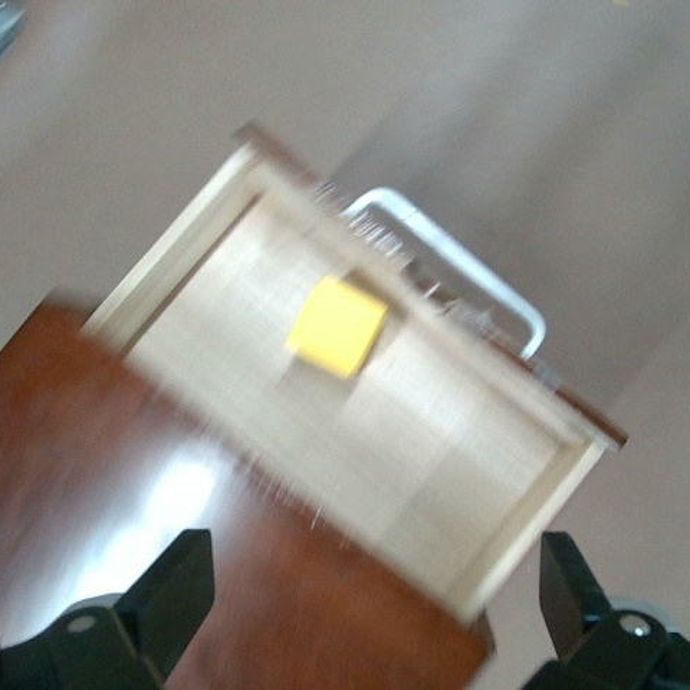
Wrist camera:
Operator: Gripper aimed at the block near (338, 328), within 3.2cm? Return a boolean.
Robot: false
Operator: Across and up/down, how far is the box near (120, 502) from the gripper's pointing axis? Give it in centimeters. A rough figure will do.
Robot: 16cm to the left; 4cm down
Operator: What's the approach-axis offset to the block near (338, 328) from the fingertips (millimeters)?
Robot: roughly 255mm
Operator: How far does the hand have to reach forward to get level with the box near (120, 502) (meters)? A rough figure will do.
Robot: roughly 0.16m
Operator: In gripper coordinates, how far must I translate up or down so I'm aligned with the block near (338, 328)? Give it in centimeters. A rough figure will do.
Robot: 6cm up
